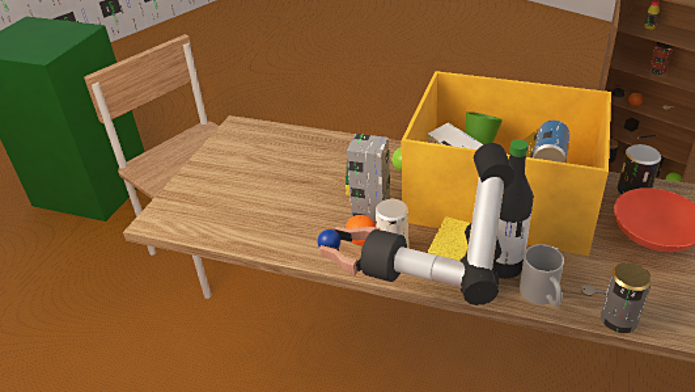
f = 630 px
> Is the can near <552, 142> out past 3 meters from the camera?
no
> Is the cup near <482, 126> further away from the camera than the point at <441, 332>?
no
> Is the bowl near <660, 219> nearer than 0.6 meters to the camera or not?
no
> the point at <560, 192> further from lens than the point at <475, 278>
yes
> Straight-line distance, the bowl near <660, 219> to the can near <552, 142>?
Approximately 0.35 meters.
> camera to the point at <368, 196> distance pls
Somewhere near 1.34 meters.
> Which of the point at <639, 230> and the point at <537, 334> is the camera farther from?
The point at <537, 334> is further away.
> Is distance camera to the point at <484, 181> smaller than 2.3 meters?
yes
